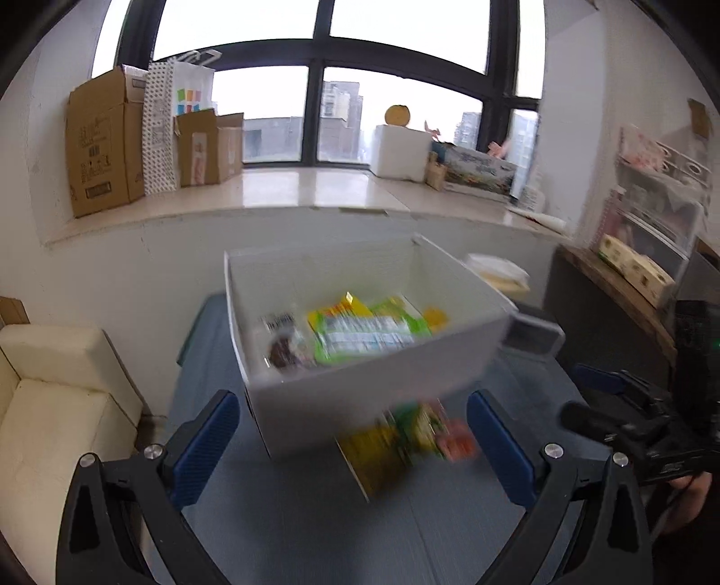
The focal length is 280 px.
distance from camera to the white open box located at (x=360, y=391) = 22 cm
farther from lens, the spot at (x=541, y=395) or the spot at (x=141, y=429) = the spot at (x=141, y=429)
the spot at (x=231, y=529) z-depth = 17 cm
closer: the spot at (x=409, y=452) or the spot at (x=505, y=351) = the spot at (x=409, y=452)
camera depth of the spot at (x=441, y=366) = 26 cm
